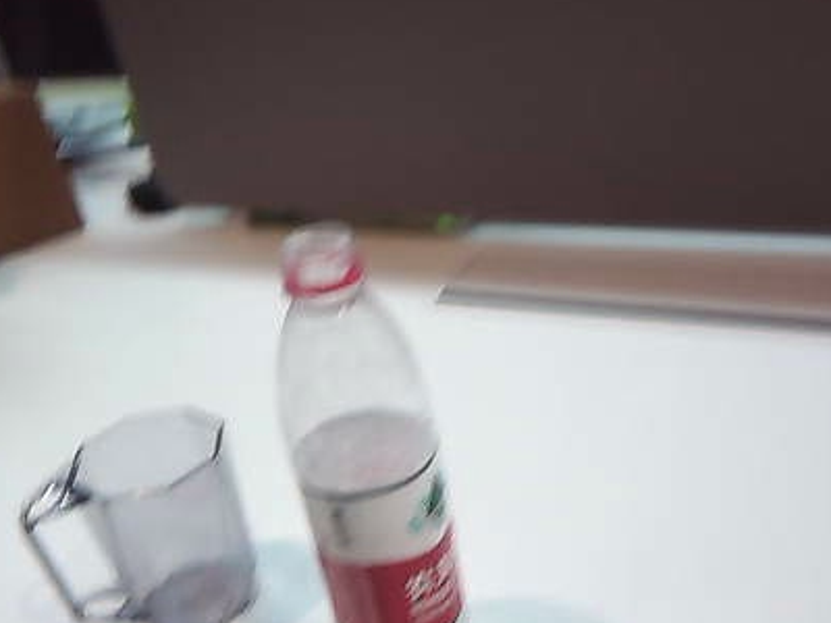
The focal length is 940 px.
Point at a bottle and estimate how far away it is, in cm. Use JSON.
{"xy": [356, 416], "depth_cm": 36.9}
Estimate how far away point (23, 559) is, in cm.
60.9
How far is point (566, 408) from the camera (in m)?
0.655
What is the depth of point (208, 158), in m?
1.027
